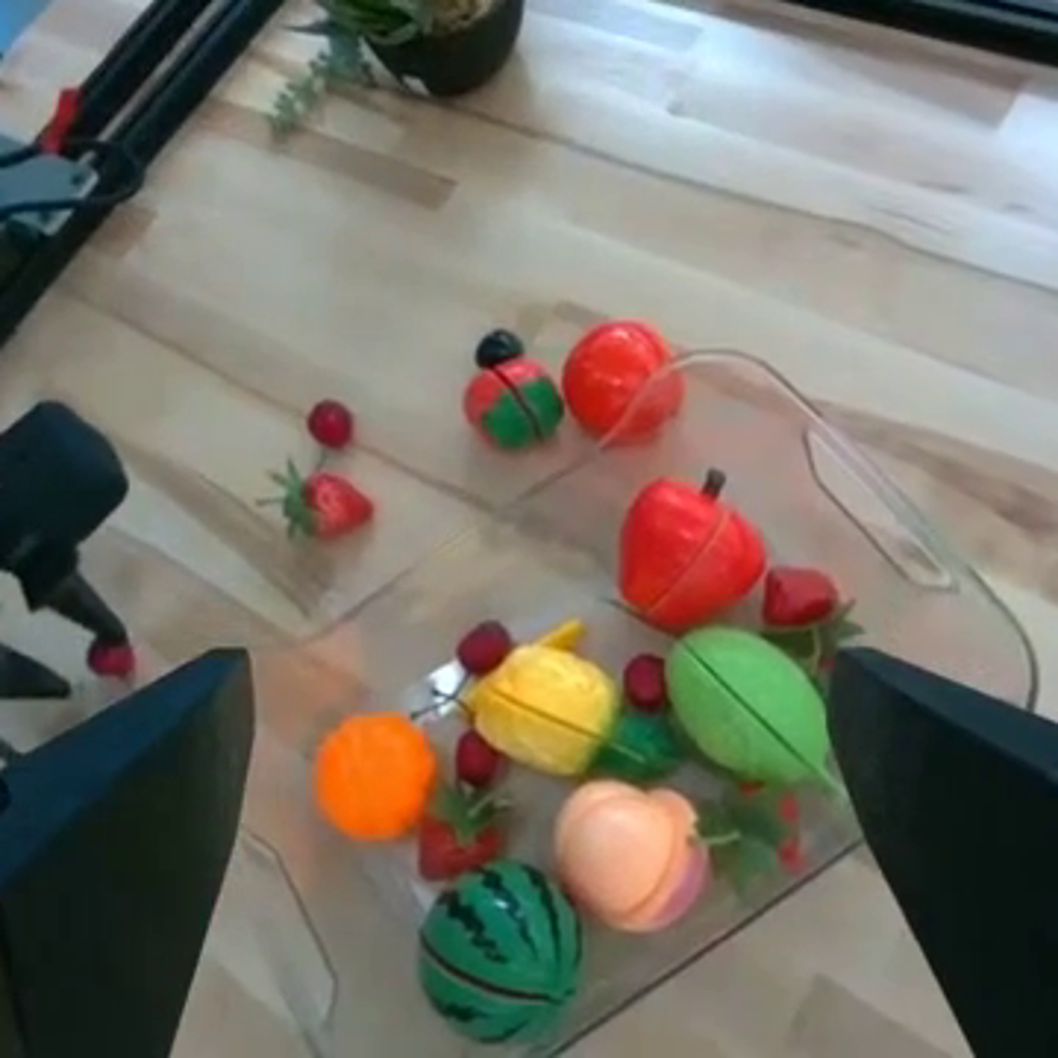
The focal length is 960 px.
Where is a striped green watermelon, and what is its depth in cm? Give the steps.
Pixel: (498, 953)
Opposite edges: (421, 952), (580, 952)
Size in pixels = 580 − 421 = 159 px
Physical size ≈ 5.6 cm
Depth = focal length × physical size ÷ size in pixels = 960 × 5.6 ÷ 159 = 33.8 cm
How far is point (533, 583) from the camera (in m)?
0.443
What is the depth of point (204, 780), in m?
0.085
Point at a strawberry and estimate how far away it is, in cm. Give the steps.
Pixel: (459, 833)
Opposite edges: (418, 831), (504, 831)
Size in pixels = 504 − 418 = 86 px
Physical size ≈ 3.5 cm
Depth = focal length × physical size ÷ size in pixels = 960 × 3.5 ÷ 86 = 39.1 cm
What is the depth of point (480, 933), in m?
0.336
